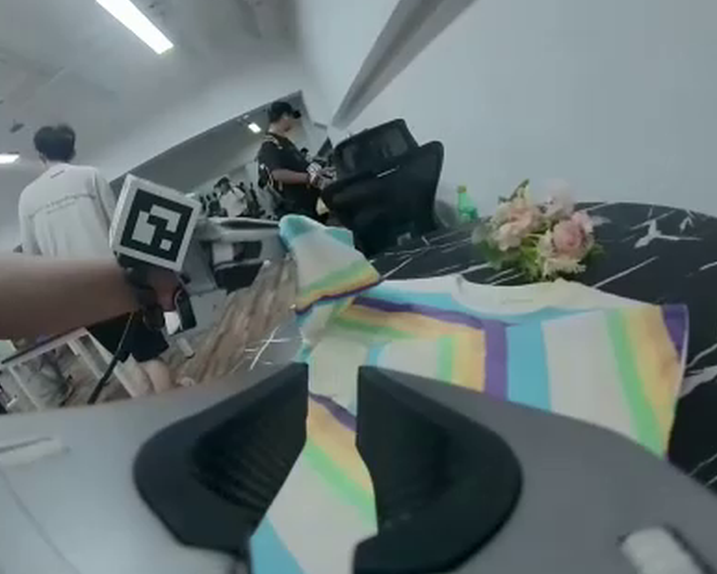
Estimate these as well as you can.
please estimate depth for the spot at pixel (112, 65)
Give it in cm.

202

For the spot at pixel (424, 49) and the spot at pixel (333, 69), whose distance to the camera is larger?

spot at pixel (333, 69)

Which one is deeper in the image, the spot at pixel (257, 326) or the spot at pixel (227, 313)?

spot at pixel (227, 313)

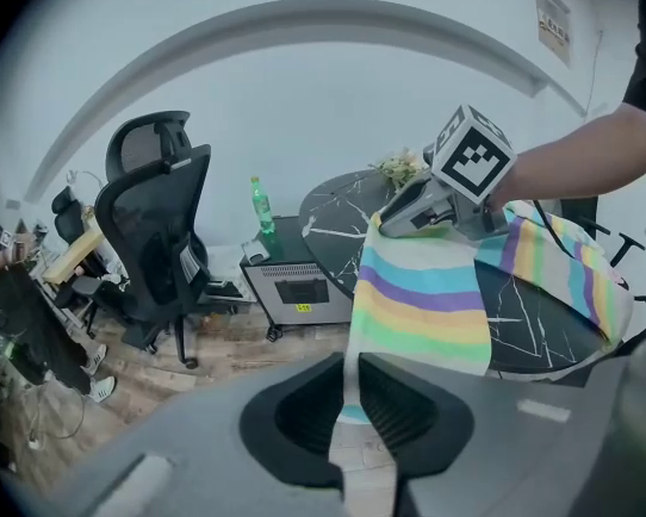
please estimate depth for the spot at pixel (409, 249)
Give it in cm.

22

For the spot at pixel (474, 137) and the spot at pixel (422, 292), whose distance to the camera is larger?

spot at pixel (422, 292)

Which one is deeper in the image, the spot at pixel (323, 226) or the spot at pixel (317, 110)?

spot at pixel (317, 110)

